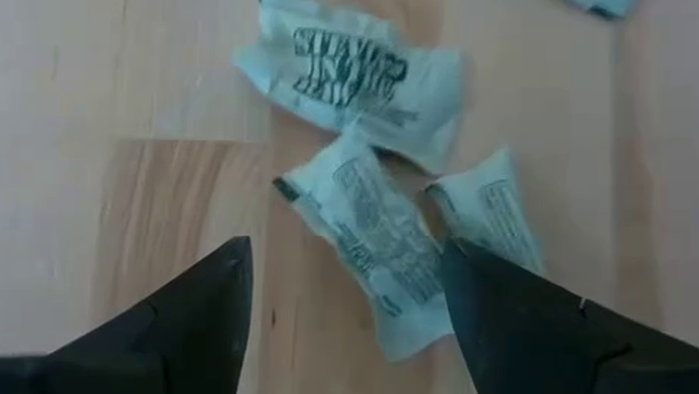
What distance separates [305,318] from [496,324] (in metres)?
0.051

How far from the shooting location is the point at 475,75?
125 millimetres

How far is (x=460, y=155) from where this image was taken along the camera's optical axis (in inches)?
4.87

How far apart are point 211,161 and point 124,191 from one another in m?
0.024

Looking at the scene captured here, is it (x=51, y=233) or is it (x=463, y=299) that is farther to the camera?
(x=51, y=233)

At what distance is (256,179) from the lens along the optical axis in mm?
121

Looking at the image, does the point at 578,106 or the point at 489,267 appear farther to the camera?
the point at 578,106

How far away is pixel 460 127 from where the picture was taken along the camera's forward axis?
0.406ft

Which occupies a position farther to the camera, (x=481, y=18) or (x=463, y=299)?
(x=481, y=18)

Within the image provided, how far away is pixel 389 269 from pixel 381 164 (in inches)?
0.99

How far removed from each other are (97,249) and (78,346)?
6.7 centimetres

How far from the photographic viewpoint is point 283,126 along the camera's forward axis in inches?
4.81

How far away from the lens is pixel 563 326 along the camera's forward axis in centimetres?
7.0

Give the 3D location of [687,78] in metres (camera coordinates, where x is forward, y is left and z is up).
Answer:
(0.128, -0.085, 0.030)

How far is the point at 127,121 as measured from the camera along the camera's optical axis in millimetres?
120

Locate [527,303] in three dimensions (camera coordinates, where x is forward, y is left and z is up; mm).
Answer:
(77, -27, -16)

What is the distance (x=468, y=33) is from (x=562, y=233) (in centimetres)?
5.5

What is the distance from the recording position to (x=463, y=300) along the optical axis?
9.8 cm

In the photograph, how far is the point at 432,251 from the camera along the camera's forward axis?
0.118 m

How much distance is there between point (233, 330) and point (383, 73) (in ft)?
0.225

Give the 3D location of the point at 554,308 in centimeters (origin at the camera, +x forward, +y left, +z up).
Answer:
(7.5, -3.0, -1.6)
